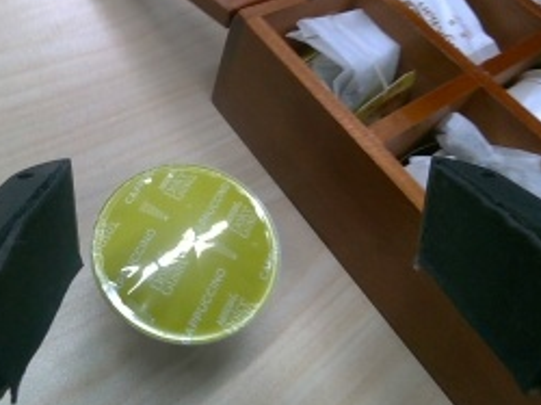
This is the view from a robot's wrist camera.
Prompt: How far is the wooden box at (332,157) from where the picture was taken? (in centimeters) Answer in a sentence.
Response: In camera coordinates, the wooden box at (332,157) has a depth of 15.6 centimeters.

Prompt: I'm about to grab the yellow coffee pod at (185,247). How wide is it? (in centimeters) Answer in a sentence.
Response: Edge to edge, the yellow coffee pod at (185,247) spans 5.2 centimeters.

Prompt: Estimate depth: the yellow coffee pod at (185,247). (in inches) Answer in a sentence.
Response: From the lens, the yellow coffee pod at (185,247) is about 5.2 inches away.

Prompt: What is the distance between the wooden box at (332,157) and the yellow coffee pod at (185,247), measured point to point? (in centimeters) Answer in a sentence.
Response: A string stretched from the wooden box at (332,157) to the yellow coffee pod at (185,247) would measure 5.9 centimeters.

